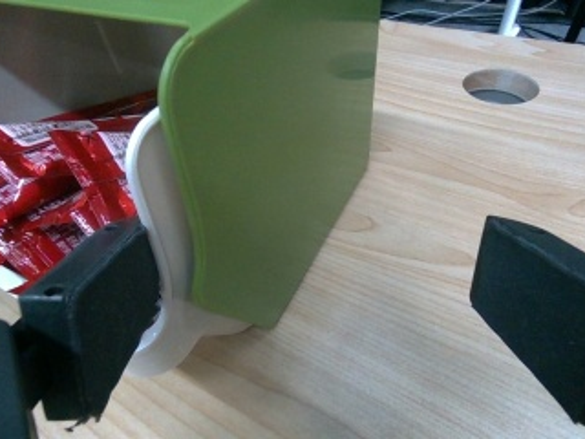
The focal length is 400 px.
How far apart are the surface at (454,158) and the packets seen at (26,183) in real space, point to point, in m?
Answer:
0.220 m
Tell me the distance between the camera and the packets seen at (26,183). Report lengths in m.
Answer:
0.139 m
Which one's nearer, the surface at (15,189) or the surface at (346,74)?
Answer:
The surface at (15,189)
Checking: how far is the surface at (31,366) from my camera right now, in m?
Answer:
0.059 m
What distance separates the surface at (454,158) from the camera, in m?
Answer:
0.242 m
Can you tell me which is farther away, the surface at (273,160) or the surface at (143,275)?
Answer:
The surface at (273,160)
